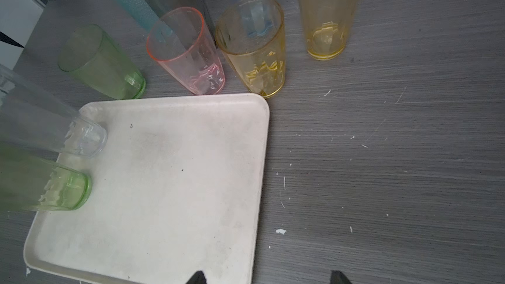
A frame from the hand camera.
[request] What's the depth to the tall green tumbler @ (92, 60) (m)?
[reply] Maybe 0.281m.
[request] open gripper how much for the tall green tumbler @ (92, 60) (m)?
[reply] Just about 0.074m.
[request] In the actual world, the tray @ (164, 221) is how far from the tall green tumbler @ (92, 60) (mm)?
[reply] Approximately 238mm.
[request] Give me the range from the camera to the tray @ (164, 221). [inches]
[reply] It's about 11.0in away.
